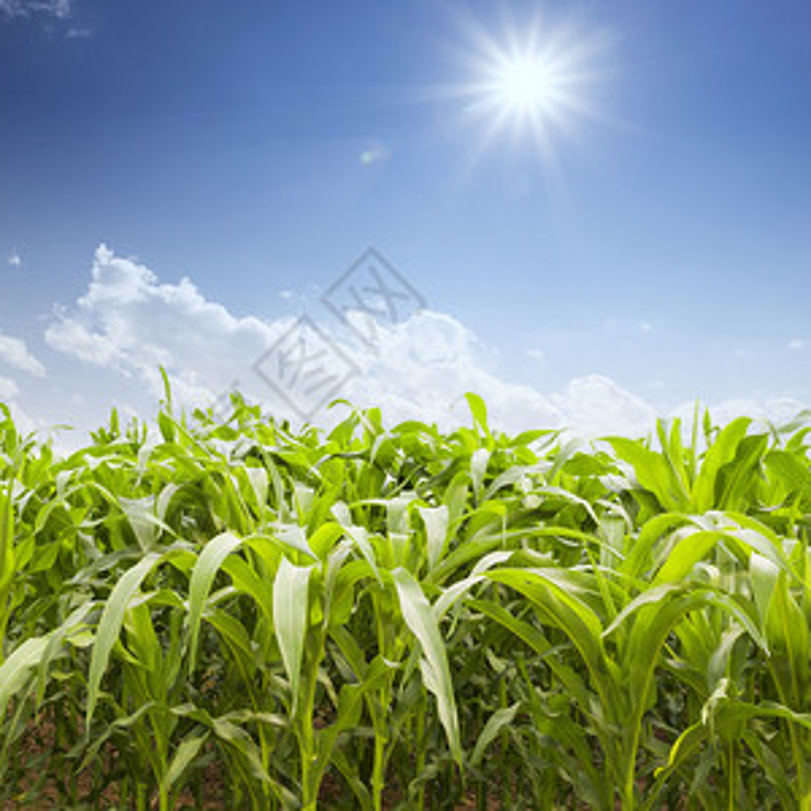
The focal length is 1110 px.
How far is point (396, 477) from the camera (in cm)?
488.5
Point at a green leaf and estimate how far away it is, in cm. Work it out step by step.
Position in the image: (431, 652)
Edge pixels: (404, 569), (458, 760)
Size in pixels = sqrt((458 - 404)^2 + (760 - 569)^2) = 198 px
Actual size ≈ 50.6 cm
Distance = focal length * actual size / size in pixels = 1110 * 50.6 / 198 = 283.7 cm
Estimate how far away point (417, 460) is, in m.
4.925
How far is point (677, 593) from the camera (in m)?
3.035
